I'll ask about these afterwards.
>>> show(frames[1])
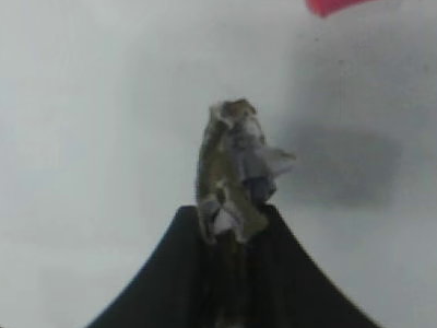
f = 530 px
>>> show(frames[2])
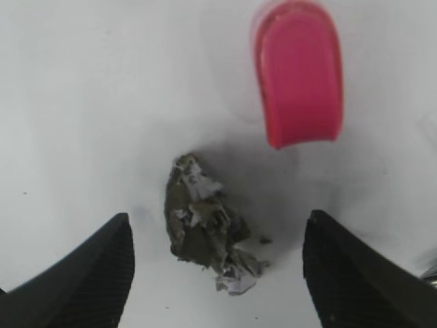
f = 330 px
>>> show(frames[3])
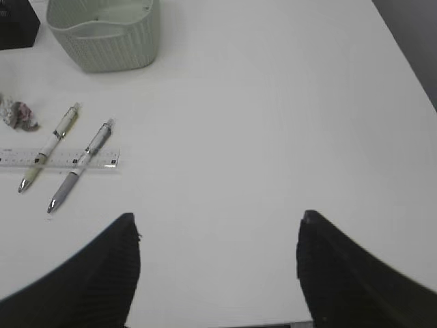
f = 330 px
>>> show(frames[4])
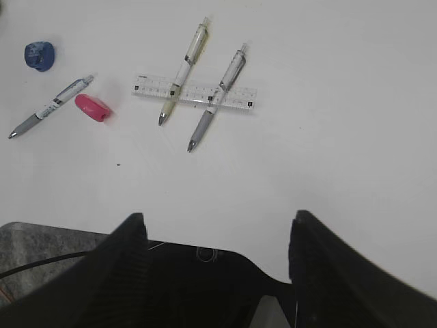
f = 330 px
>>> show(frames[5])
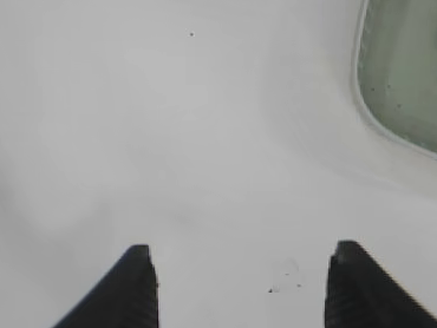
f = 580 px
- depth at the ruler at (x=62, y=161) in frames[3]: 43.3 centimetres
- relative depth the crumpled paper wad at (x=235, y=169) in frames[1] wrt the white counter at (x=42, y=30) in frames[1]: -2.2 centimetres
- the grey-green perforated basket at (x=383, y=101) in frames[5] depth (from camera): 34.7 centimetres
